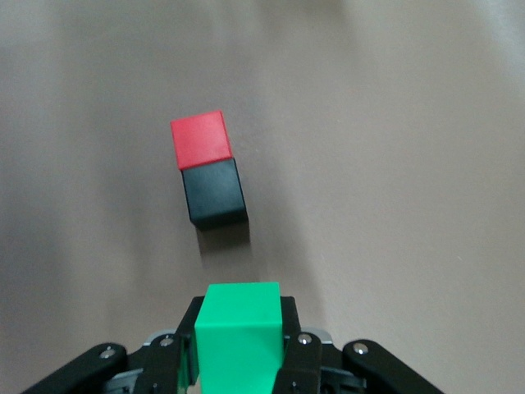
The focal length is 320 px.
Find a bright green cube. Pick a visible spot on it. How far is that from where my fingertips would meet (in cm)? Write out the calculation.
Where the fingertips would meet: at (243, 313), depth ≈ 16.4 cm
Bright green cube: at (239, 320), depth ≈ 12.6 cm
Ahead = object depth − fingertip depth = 12.6 − 16.4 = -3.8 cm
Right of the fingertips ≈ 0.1 cm
Down from the fingertips ≈ -1.1 cm
Distance = √(ahead² + right² + down²) = √((-3.8)² + 0.1² + (-1.1)²) = 4.0 cm
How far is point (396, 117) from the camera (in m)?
0.244
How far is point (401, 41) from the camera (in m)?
0.262
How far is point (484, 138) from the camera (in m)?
0.239
